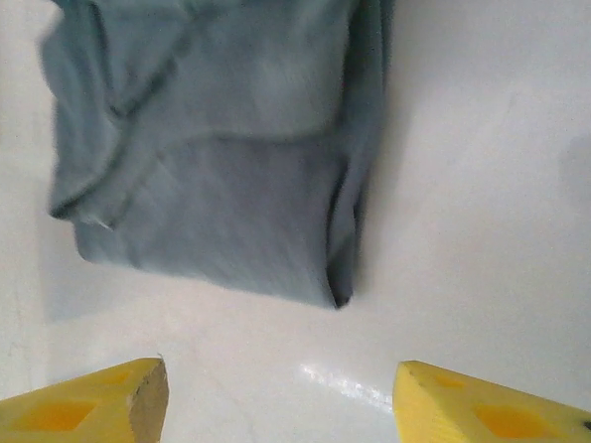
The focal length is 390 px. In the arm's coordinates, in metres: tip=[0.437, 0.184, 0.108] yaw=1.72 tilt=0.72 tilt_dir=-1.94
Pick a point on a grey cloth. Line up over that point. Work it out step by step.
Grey cloth: pixel (219, 123)
Spot straight below the gripper: (412, 295)
Offset right in the picture ~ -0.079 m
Offset up in the picture ~ 0.074 m
Picture right, in the arm's axes = (cos(yaw), sin(yaw)) = (cos(1.72), sin(1.72)) = (-0.149, 0.989)
Picture up, in the arm's axes = (-sin(yaw), cos(yaw)) = (-0.989, -0.149)
Move = offset right * picture right + offset up * picture up = -0.079 * (-0.149, 0.989) + 0.074 * (-0.989, -0.149) = (-0.061, -0.089) m
New position = tip + move = (0.437, 0.184) + (-0.061, -0.089) = (0.376, 0.095) m
Length of the move = sqrt((-0.061)**2 + (-0.089)**2) = 0.108 m
Lined up to begin with (within 0.02 m)? 0.108 >= 0.02, so no
